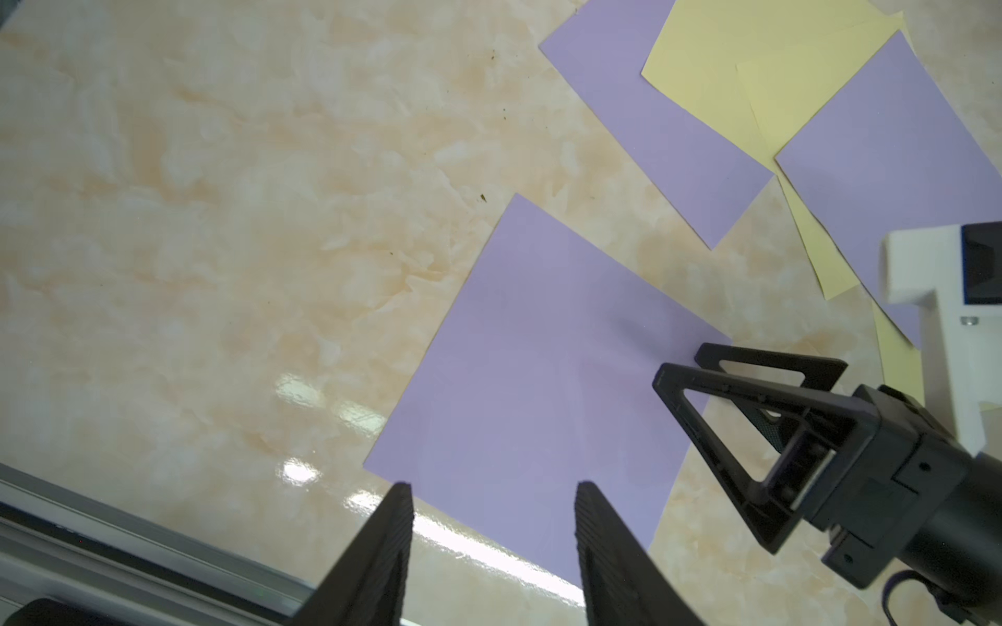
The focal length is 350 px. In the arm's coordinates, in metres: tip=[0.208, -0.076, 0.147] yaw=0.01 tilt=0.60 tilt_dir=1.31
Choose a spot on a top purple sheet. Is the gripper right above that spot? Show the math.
Top purple sheet: at (885, 166)
Where the gripper would land: (458, 410)
Error right in the image: about 0.374 m
Error up in the image: about 0.186 m
Image right, in the arm's axes = (cos(yaw), sin(yaw)) = (cos(0.01), sin(0.01)) = (1.000, 0.010)
Image up, in the arm's axes = (-sin(yaw), cos(yaw)) = (-0.010, 1.000)
Move = error right * image right + error up * image up = 0.374 * (1.000, 0.010) + 0.186 * (-0.010, 1.000) = (0.372, 0.190) m
Goal = tip + move = (0.208, -0.076) + (0.372, 0.190) = (0.580, 0.114) m
Length of the move = sqrt(0.372^2 + 0.190^2) = 0.418 m
Lined up (within 0.02 m)? 0.418 >= 0.02, so no
